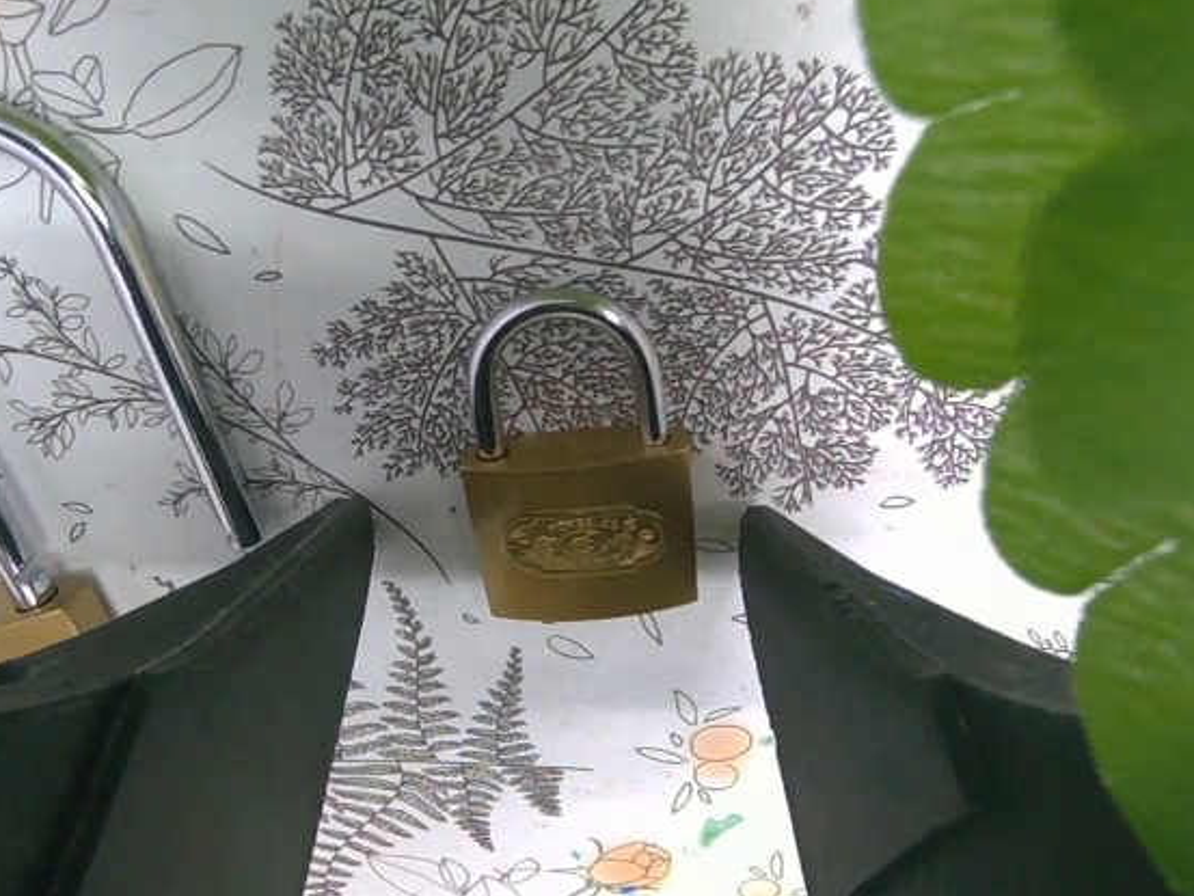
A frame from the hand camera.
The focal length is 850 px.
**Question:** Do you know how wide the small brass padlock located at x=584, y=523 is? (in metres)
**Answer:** 0.038 m

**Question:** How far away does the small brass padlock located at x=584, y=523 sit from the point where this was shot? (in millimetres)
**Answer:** 141 mm

